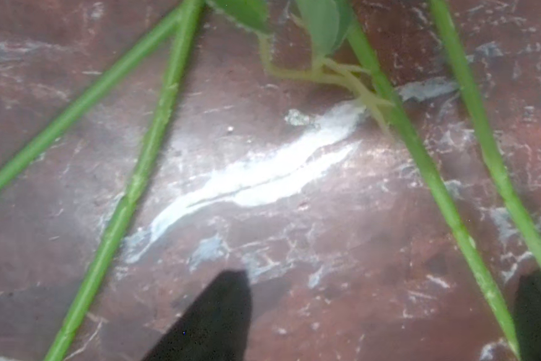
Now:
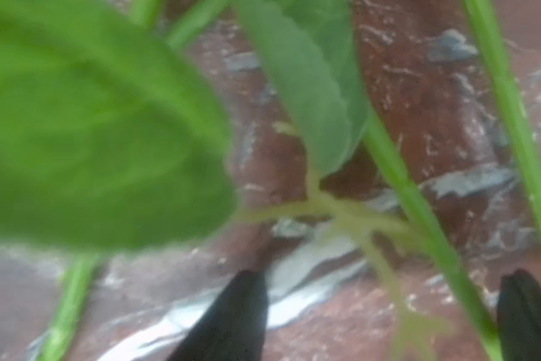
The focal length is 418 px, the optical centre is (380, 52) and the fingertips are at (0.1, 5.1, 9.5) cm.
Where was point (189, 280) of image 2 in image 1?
[226, 154]
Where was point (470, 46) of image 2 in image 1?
out of view
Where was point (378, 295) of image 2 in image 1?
[360, 177]
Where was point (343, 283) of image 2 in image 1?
[335, 165]
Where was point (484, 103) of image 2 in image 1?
[434, 30]
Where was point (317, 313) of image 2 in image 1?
[315, 188]
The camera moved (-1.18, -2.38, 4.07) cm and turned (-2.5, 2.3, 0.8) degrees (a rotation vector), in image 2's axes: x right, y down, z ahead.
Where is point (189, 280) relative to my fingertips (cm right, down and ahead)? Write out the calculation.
Same point in image 1: (226, 154)
Lens distortion: small
Without the rotation = (226, 154) rotated by (2.5, -2.3, -0.8) degrees = (210, 139)
Disparity in y = 139 - 280 = -141 px
Pixels from centre = 139 - 52 = 87 px
Depth = (focal length * move down - pixels from centre * move ahead) / disparity = (418 * (-2.38) - 87 * 4.07) / (-141) = (-994.84 - 354.09) / (-141) = -1348.93 / (-141) = 9.6 cm
Right of the camera ~ -4.4 cm
Down from the camera ~ 4.9 cm
Offset = (right, down, depth) - fingertips = (-4.4, 4.9, 9.6) - (0.1, 5.1, 9.5) = (-4.5, -0.2, 0.1) cm
Between the fingers? maybe
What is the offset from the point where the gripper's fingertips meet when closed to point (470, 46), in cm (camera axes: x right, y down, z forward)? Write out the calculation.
Same point in image 1: out of view, so can't triangulate
Depth ~ 9.3 cm
Right of the camera = (x - centre x) * depth / focal length = (470 - 380) * 9.3 / 418 = 2.0 cm
Down from the camera = (y - centre y) * depth / focal length = (46 - 52) * 9.3 / 418 = -0.1 cm
Offset = (right, down, depth) - fingertips = (2.0, -0.1, 9.3) - (0.1, 5.1, 9.5) = (1.9, -5.2, -0.2) cm
Between the fingers? no
